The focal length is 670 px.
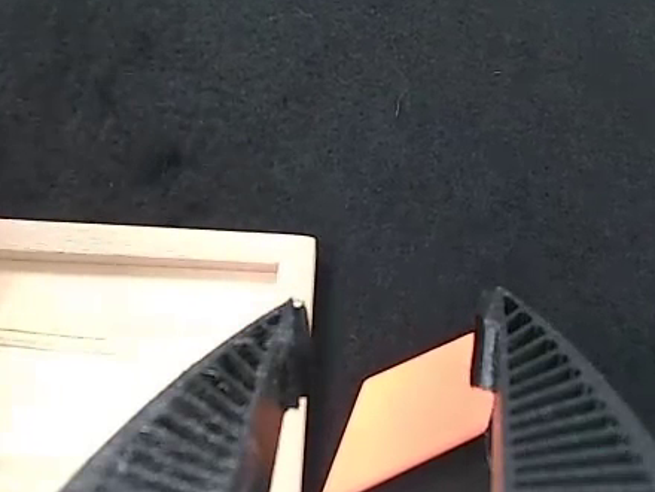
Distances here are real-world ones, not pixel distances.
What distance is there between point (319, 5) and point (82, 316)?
13.4 cm

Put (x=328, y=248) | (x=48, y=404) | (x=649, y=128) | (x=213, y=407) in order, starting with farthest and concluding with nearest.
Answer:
(x=649, y=128), (x=328, y=248), (x=48, y=404), (x=213, y=407)

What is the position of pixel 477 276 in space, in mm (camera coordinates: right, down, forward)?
(45, 9, 203)

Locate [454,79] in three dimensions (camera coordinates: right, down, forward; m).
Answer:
(0.044, -0.058, 0.232)

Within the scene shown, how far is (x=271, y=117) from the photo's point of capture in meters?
0.22

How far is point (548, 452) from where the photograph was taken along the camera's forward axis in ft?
0.31

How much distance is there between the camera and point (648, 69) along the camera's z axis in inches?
9.37

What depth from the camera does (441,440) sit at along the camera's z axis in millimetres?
182

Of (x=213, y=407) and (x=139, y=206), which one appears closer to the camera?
(x=213, y=407)

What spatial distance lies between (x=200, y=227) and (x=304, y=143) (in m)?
0.04

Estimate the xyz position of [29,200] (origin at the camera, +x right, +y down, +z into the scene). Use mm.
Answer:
(-89, -14, 207)

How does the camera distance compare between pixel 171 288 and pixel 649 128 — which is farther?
pixel 649 128

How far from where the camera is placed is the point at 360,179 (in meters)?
0.21

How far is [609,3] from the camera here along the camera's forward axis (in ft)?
0.82

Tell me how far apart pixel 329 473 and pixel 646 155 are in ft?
0.48

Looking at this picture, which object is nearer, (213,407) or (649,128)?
(213,407)

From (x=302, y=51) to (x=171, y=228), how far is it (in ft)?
0.26

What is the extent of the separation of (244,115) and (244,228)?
4.1cm

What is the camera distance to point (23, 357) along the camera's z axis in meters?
0.19

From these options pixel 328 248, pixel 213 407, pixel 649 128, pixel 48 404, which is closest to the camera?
pixel 213 407

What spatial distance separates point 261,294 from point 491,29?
13.0 cm

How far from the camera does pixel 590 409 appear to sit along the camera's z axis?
0.10 metres

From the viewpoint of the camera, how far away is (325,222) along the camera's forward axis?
208mm
